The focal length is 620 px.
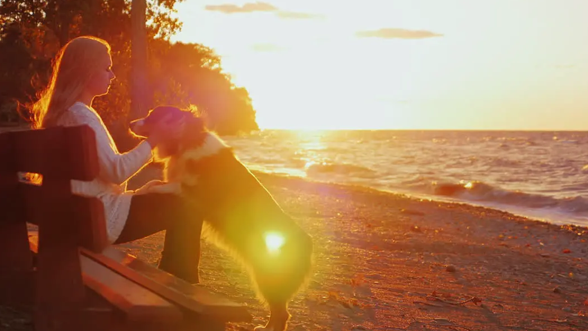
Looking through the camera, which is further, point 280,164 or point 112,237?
point 280,164

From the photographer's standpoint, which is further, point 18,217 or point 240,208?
point 240,208

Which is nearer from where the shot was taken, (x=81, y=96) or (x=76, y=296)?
(x=76, y=296)

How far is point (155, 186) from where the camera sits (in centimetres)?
353

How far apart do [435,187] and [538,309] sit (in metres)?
15.7

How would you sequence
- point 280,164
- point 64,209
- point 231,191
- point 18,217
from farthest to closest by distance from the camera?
point 280,164 > point 231,191 > point 18,217 > point 64,209

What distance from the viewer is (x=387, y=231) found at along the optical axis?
33.9 ft

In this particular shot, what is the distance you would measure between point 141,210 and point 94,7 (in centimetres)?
1494

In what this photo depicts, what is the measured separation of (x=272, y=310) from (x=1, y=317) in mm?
1481

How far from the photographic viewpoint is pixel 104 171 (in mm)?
2994

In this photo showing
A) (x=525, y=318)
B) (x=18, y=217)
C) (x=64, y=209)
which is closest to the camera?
(x=64, y=209)

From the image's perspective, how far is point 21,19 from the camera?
1765 centimetres

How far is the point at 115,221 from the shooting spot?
314cm

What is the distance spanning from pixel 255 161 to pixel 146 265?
31.0m

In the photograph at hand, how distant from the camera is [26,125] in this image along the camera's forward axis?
121 feet

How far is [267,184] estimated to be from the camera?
17891mm

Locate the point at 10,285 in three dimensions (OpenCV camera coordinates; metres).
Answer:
(-1.41, 0.60, 3.08)

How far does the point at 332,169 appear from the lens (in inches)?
1119

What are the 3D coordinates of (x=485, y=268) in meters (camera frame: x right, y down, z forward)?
(2.42, 1.30, 7.88)

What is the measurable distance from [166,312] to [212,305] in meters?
0.19

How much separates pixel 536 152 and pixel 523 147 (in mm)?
9737

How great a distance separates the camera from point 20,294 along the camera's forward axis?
3087 millimetres

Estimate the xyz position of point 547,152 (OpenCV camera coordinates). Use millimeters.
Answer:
(18543, -963, 45841)
